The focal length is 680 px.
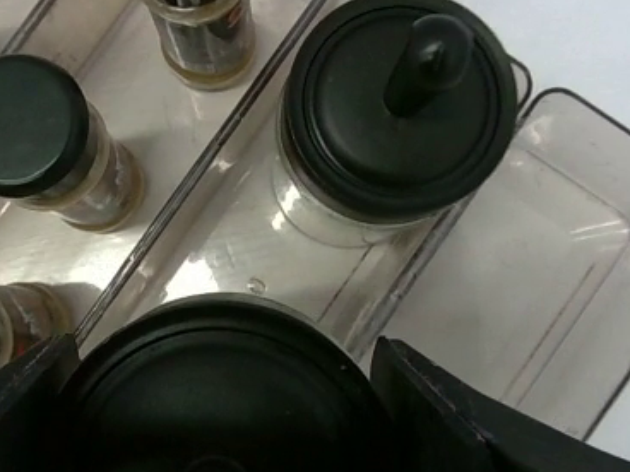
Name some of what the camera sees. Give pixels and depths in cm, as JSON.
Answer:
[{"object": "wide black-capped jar", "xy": [401, 106], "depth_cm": 17.1}]

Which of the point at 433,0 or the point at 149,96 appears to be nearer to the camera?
the point at 433,0

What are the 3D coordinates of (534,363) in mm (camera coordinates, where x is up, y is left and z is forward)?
(-53, -90, 291)

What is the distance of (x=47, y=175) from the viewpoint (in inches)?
6.98

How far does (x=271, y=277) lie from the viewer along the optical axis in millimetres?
284

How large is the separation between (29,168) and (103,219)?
88 millimetres

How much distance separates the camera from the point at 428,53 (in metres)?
0.144

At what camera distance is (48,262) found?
277 millimetres

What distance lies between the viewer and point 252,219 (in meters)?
0.286

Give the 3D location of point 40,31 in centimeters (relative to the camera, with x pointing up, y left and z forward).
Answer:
(7.3, 9.8, 23.1)

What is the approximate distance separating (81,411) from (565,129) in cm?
21.4

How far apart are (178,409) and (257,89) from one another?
150 mm

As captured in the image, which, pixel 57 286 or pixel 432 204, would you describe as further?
pixel 57 286

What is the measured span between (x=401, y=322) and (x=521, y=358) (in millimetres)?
51

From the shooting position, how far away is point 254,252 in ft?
0.935

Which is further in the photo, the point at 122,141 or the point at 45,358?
the point at 122,141

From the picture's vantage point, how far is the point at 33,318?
0.761 ft

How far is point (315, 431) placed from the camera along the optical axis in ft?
0.342
